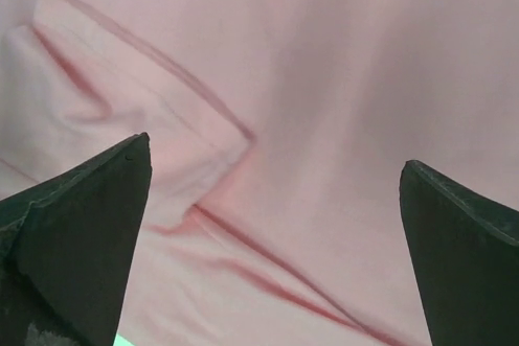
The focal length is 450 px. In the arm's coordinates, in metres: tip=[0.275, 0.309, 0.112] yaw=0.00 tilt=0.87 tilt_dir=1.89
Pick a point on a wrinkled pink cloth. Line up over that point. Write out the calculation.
Wrinkled pink cloth: pixel (333, 22)
Spot straight below the gripper: (335, 139)
Error right in the image ≈ -0.001 m
Error up in the image ≈ 0.061 m
Image right, in the arm's axes = (cos(yaw), sin(yaw)) = (cos(0.00), sin(0.00)) = (1.000, 0.000)
Image up, in the arm's axes = (-sin(yaw), cos(yaw)) = (0.000, 1.000)
Move = error right × image right + error up × image up = -0.001 × (1.000, 0.000) + 0.061 × (0.000, 1.000) = (-0.001, 0.061) m
Target = tip + move = (0.275, 0.309) + (-0.001, 0.061) = (0.274, 0.370) m
Length of the move = √((-0.001)² + 0.061²) = 0.061 m
Already lined up (within 0.02 m)? 0.061 ≥ 0.02, so no
